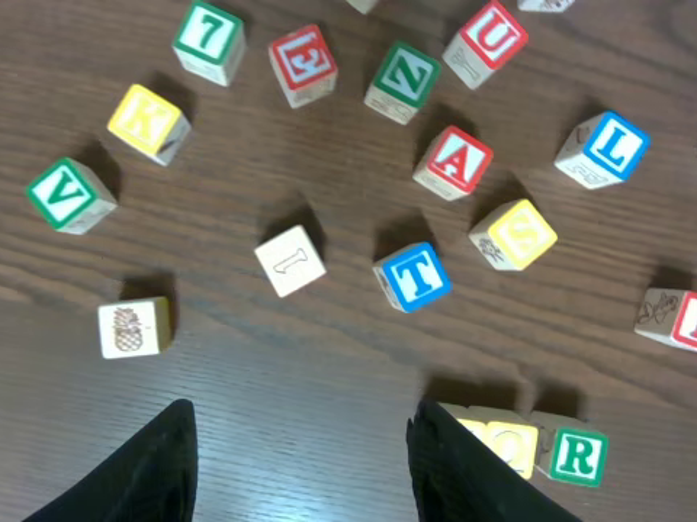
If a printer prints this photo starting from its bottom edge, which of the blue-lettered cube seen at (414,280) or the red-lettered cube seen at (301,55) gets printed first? the blue-lettered cube
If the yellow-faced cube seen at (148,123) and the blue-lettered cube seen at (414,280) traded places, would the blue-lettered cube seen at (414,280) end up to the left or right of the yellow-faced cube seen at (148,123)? left
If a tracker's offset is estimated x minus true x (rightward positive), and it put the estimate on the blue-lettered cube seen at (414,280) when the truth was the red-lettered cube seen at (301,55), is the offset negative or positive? positive
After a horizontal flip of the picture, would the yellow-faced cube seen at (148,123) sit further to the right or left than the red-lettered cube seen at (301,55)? right
